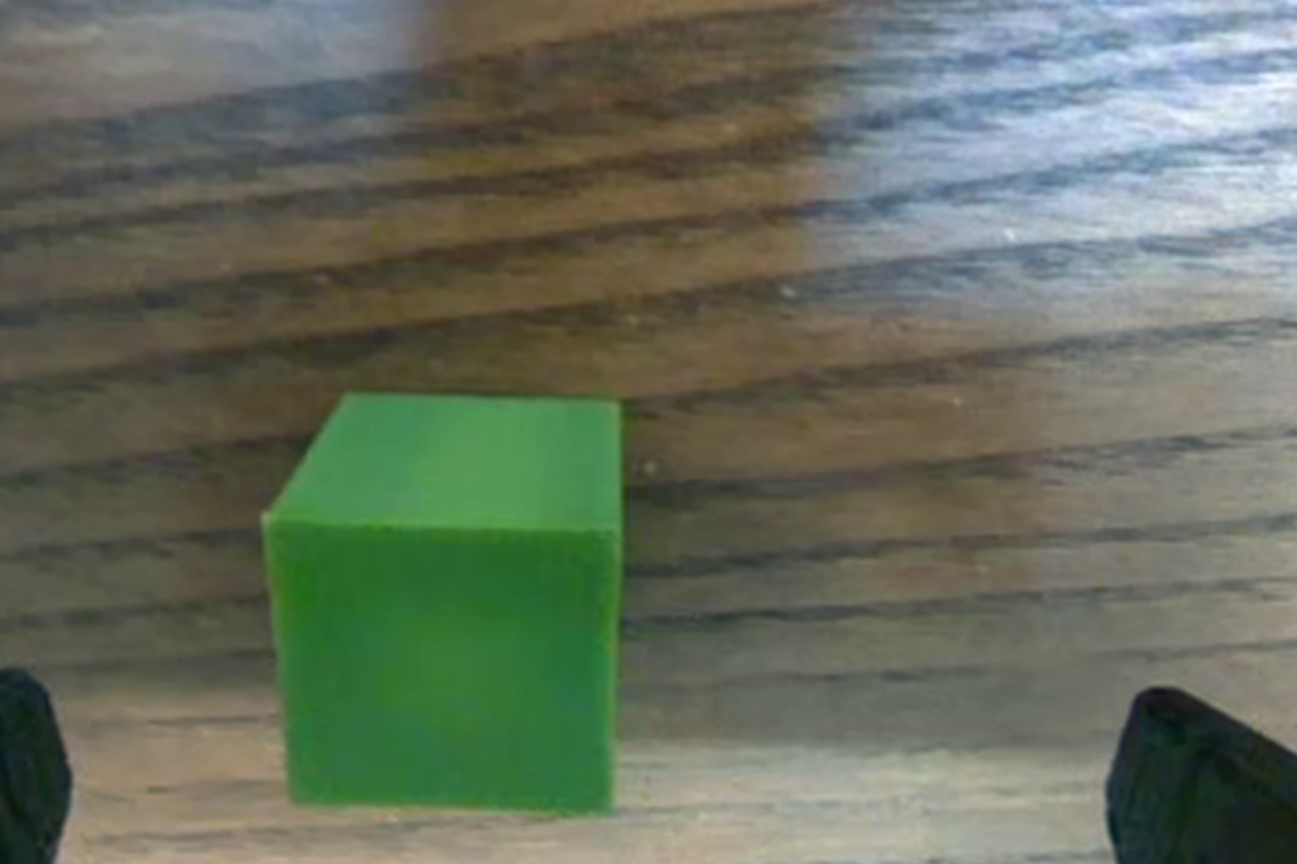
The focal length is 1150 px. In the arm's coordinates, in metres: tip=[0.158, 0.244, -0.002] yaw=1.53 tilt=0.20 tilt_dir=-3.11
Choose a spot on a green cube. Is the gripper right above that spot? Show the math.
Green cube: pixel (442, 603)
Going straight down, the gripper lands at: (585, 745)
Offset right in the image ≈ -0.011 m
Offset up in the image ≈ 0.019 m
Image right, in the arm's axes = (cos(yaw), sin(yaw)) = (cos(1.53), sin(1.53)) = (0.041, 0.999)
Image up, in the arm's axes = (-sin(yaw), cos(yaw)) = (-0.999, 0.041)
Move = offset right × image right + offset up × image up = -0.011 × (0.041, 0.999) + 0.019 × (-0.999, 0.041) = (-0.019, -0.010) m
Target = tip + move = (0.158, 0.244) + (-0.019, -0.010) = (0.139, 0.234) m
Distance to move = √((-0.019)² + (-0.010)²) = 0.021 m
Lined up (within 0.02 m)? 0.021 ≥ 0.02, so no
